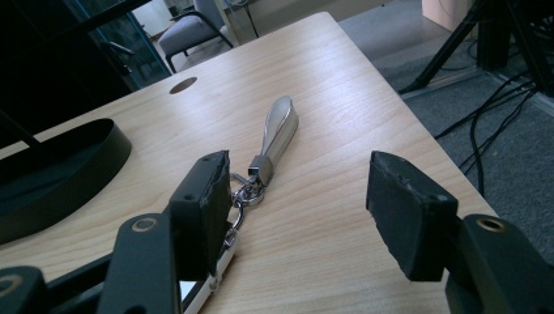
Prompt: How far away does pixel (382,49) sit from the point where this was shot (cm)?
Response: 181.0 cm

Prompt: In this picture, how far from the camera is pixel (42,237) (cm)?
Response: 25.8 cm

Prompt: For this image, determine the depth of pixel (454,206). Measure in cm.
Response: 6.7 cm

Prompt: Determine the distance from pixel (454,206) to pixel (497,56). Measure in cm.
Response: 150.8 cm

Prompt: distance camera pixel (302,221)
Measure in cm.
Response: 16.0 cm

